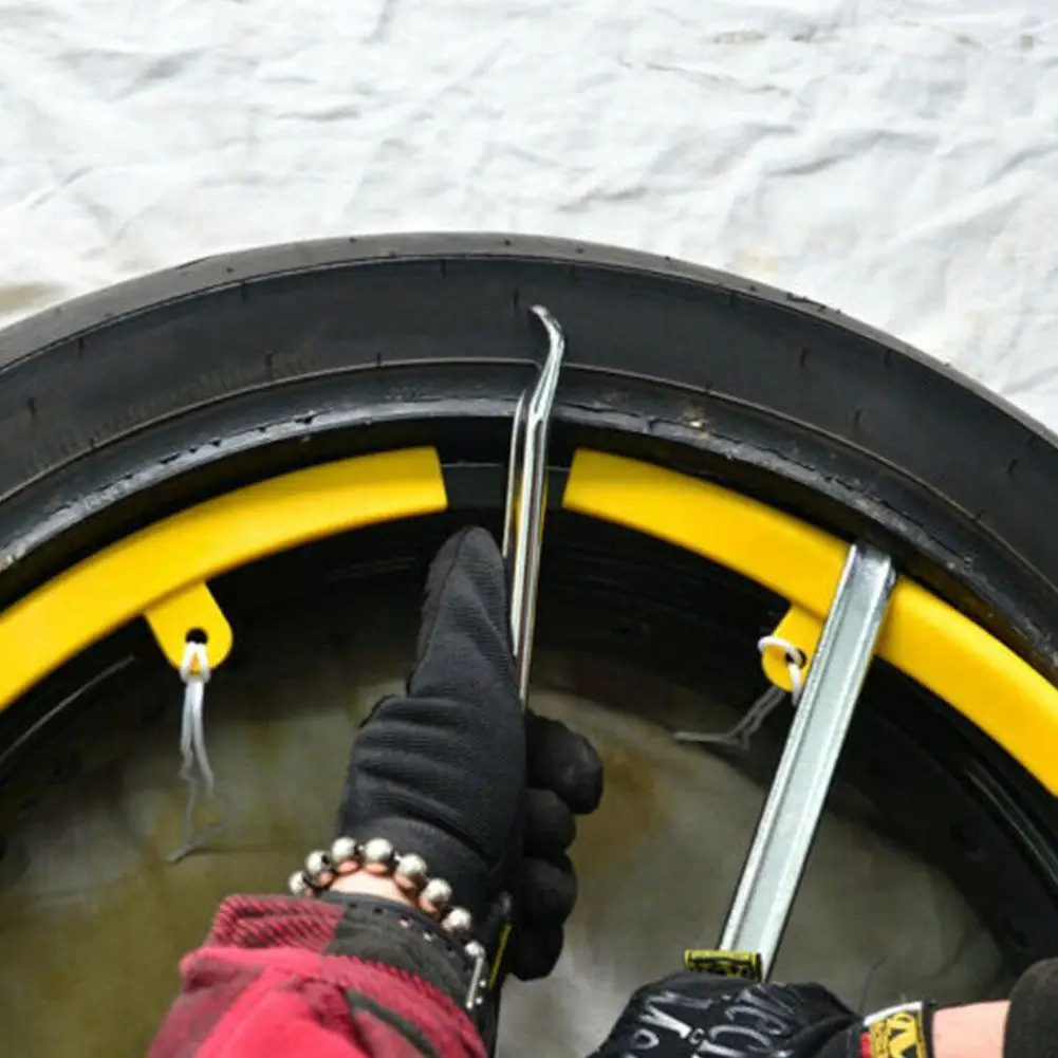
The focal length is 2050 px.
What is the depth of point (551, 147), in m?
1.010
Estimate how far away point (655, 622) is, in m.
0.850
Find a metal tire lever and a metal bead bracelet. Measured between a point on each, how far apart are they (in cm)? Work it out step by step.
Metal tire lever: at (523, 543), depth ≈ 76.5 cm
Metal bead bracelet: at (387, 868), depth ≈ 69.8 cm
Offset in the image plane ≈ 11.9 cm
Depth offset = 76.5 − 69.8 = 6.7 cm
Total distance = √(offset in the image plane² + depth offset²) = √(11.9² + 6.7²) = 13.7 cm
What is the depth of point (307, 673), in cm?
86.4
